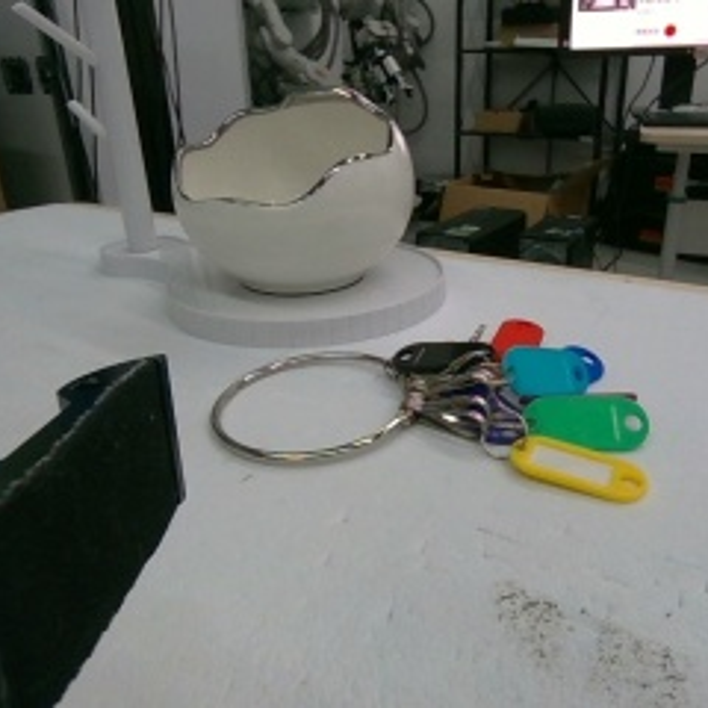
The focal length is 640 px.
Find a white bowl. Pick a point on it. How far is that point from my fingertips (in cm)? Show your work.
Where the fingertips would meet: pixel (463, 390), depth ≈ 11.2 cm
White bowl: pixel (305, 157), depth ≈ 39.9 cm
Ahead = object depth - fingertip depth = 39.9 - 11.2 = 28.7 cm
Right of the fingertips ≈ -7.5 cm
Down from the fingertips ≈ -12.8 cm
Distance = sqrt(ahead^2 + right^2 + down^2) = sqrt(28.7^2 + (-7.5)^2 + (-12.8)^2) = 32.3 cm
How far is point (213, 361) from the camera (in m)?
0.311
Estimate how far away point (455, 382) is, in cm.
25.3
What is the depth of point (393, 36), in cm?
310.1
